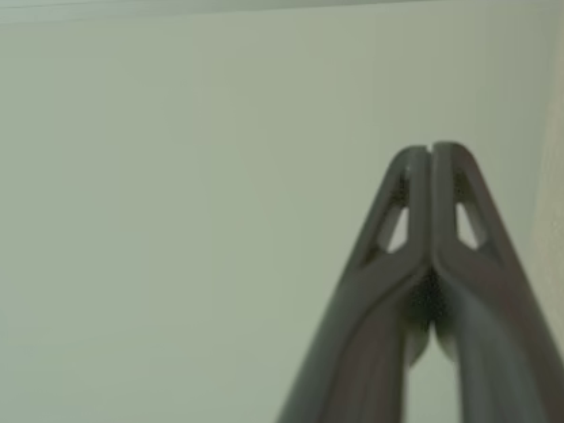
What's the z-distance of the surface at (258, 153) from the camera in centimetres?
About 78.7 centimetres from the camera.
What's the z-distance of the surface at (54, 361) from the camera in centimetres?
About 103.8 centimetres from the camera.
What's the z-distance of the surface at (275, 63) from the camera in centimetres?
About 71.0 centimetres from the camera.
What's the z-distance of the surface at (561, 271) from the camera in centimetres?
About 40.5 centimetres from the camera.
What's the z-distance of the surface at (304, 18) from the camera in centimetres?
About 67.6 centimetres from the camera.
